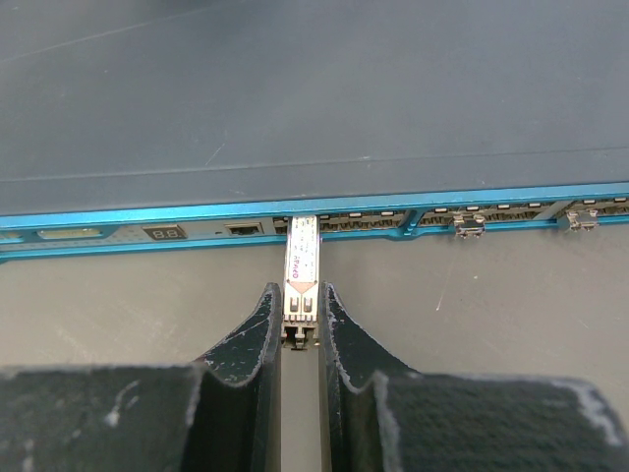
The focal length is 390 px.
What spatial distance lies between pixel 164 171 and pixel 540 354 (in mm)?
183

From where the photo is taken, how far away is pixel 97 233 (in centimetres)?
15.9

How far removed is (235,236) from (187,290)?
0.035 metres

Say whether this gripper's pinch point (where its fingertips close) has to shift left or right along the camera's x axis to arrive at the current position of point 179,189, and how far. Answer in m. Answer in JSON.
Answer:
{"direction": "left", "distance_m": 0.051}

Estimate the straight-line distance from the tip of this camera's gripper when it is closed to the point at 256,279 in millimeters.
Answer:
43

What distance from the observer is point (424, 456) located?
3.0 cm

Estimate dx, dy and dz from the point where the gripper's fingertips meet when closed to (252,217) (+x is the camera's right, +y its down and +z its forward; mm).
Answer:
(-21, -29, 6)

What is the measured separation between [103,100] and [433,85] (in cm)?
14.9

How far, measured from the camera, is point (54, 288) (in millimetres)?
183

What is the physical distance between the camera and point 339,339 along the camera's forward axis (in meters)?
0.090

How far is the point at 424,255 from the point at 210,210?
0.341ft

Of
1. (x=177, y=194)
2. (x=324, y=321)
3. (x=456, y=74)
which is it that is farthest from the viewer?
(x=456, y=74)

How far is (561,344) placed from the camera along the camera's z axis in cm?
17.4

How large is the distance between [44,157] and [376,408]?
0.594 feet

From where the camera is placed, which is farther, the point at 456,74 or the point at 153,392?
the point at 456,74

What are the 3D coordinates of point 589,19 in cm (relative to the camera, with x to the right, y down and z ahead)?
(13.7, -11.0, 19.0)

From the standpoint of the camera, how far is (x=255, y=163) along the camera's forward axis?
159 mm

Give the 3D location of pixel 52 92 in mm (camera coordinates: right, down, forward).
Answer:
(-119, -66, 172)

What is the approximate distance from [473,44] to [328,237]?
0.116 metres

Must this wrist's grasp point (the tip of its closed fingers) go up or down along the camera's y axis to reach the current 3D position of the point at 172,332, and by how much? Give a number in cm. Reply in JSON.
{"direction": "down", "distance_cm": 2.3}

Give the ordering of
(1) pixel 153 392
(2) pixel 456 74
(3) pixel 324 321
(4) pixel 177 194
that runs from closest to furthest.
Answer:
(1) pixel 153 392
(3) pixel 324 321
(4) pixel 177 194
(2) pixel 456 74

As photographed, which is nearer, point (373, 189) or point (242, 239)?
point (373, 189)

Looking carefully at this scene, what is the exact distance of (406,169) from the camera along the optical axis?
159 millimetres

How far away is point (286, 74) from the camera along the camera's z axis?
0.177 m

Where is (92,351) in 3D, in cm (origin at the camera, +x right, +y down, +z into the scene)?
(-10.0, 5.1, 17.3)

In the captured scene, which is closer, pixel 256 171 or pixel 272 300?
pixel 272 300

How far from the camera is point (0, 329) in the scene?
176 mm
